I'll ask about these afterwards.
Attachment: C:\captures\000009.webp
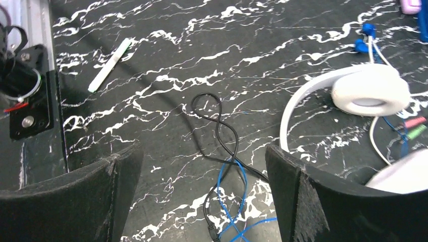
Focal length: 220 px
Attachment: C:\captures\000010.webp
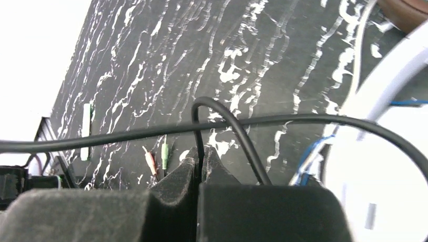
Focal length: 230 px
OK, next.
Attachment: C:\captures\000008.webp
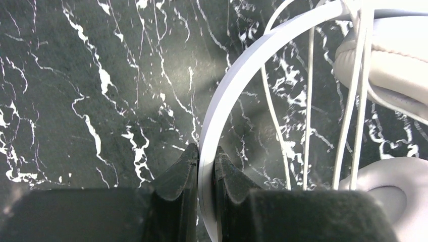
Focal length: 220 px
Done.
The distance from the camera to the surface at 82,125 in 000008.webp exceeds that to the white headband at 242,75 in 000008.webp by 14.6 centimeters.
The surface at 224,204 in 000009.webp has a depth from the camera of 30.0 centimeters.
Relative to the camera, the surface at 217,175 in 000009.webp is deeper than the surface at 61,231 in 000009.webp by 24.7 centimeters.
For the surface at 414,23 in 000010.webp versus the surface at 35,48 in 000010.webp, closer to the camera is the surface at 414,23 in 000010.webp.
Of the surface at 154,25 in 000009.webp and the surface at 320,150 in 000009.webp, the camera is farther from the surface at 154,25 in 000009.webp.
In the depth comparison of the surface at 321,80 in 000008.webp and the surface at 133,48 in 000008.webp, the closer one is the surface at 133,48 in 000008.webp.
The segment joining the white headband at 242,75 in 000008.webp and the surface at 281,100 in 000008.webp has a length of 20.0 centimeters.
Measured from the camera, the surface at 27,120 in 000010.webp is 66.5 centimeters away.
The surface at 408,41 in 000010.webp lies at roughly 11.4 centimeters from the camera.
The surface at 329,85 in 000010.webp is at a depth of 19.1 centimeters.
